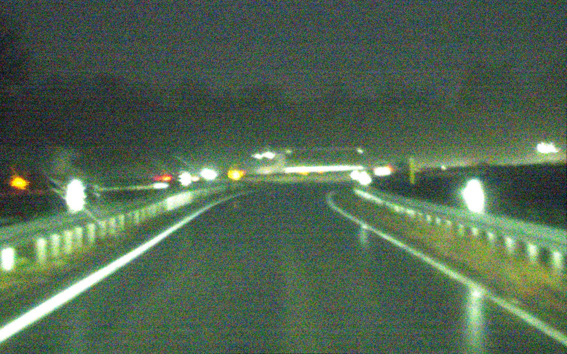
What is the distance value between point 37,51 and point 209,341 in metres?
20.7

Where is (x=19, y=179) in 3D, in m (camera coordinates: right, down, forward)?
(-19.91, 0.47, 76.95)

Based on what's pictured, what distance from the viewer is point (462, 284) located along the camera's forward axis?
1373 centimetres

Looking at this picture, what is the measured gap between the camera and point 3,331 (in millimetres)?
9364

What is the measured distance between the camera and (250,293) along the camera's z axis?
12.8 meters

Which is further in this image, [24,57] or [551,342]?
[24,57]

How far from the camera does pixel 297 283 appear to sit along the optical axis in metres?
14.0

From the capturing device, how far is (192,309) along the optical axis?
1126cm

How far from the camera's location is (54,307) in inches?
434

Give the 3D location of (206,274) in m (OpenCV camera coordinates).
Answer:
(-1.11, 1.47, 14.83)

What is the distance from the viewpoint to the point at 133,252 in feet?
62.5

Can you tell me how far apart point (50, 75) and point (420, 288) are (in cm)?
1813

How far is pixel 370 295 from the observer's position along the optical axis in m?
12.9

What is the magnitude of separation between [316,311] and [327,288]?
2.38 metres

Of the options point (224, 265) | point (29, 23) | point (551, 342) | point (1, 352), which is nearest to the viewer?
point (1, 352)

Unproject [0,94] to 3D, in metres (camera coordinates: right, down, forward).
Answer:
(-7.24, -2.02, 26.07)

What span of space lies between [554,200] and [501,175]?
34019 mm

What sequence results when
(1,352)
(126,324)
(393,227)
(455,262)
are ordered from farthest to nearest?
(393,227), (455,262), (126,324), (1,352)

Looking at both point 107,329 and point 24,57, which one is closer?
point 107,329

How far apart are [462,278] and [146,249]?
6.62m

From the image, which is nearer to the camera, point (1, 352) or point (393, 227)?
point (1, 352)

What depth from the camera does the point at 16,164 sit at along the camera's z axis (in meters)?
76.6

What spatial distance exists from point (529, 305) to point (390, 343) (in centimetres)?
319
